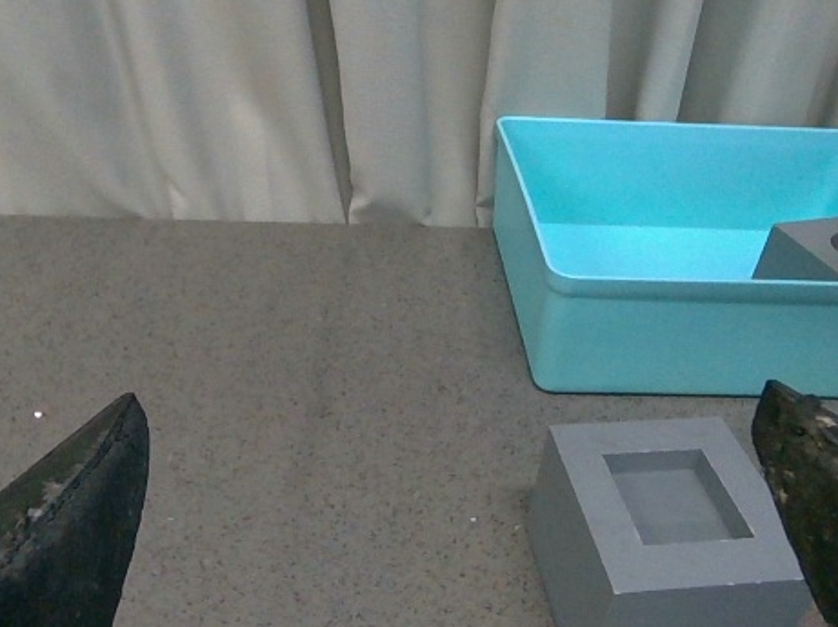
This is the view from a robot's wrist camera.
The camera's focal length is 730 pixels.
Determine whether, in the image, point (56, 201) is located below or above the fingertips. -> In the image, point (56, 201) is above the fingertips.
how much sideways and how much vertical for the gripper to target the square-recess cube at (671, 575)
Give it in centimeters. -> Slide 10.9 centimeters right and 18.0 centimeters down.
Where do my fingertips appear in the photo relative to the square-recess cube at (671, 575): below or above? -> In the photo, the fingertips are above the square-recess cube at (671, 575).
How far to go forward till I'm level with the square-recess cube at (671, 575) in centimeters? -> Approx. 11.1 centimeters.
